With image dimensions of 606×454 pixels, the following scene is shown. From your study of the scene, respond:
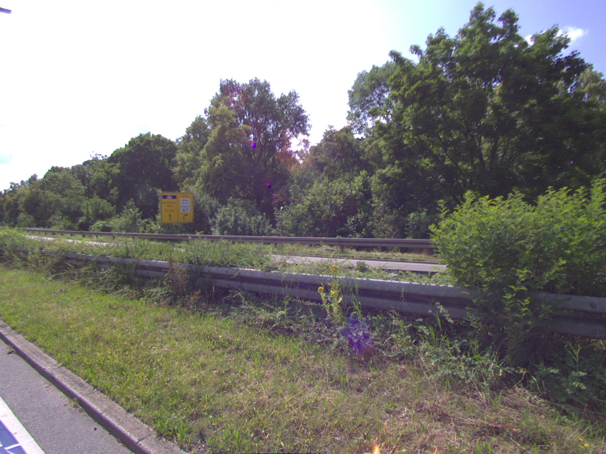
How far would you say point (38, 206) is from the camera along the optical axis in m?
66.9

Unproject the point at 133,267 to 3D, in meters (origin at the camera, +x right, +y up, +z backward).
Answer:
(-3.13, -0.72, -6.82)

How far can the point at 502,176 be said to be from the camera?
15.5 m

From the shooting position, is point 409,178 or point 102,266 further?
point 409,178

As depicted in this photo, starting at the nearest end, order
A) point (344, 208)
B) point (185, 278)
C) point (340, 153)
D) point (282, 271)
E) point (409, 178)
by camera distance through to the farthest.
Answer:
1. point (282, 271)
2. point (185, 278)
3. point (409, 178)
4. point (344, 208)
5. point (340, 153)

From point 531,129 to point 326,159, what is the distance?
109 ft

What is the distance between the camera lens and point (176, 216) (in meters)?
27.6

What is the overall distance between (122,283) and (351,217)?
15.4m

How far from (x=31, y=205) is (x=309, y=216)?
210 ft

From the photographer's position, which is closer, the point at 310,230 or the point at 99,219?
the point at 310,230

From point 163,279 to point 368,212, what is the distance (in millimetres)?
16969

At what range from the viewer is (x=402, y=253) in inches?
683

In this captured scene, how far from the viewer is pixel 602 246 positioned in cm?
275

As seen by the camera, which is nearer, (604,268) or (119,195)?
(604,268)

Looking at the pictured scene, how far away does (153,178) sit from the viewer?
206ft

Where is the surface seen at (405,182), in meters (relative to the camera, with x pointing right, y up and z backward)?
(4.73, 1.99, -17.83)

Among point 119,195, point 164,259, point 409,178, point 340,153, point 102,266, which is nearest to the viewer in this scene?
point 164,259

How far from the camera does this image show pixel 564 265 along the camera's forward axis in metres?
2.95

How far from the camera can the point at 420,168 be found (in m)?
17.6

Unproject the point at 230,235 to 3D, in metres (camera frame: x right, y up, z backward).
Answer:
(-5.04, -0.57, -25.81)

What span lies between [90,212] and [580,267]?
56439 mm

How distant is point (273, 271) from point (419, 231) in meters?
12.4

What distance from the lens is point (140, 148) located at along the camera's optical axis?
63499mm
